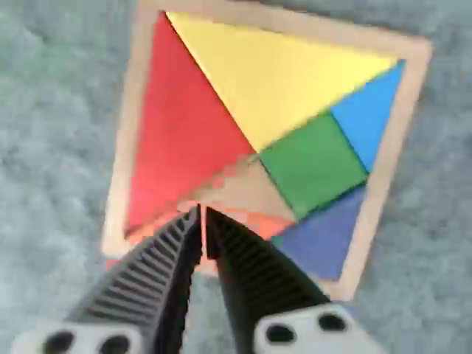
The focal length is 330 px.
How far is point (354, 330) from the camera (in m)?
0.072
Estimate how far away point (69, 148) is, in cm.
15.5
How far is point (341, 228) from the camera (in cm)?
15.1
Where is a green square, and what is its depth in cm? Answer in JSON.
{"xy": [313, 165], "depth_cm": 14.5}
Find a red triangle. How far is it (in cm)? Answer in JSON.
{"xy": [190, 136], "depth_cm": 14.7}
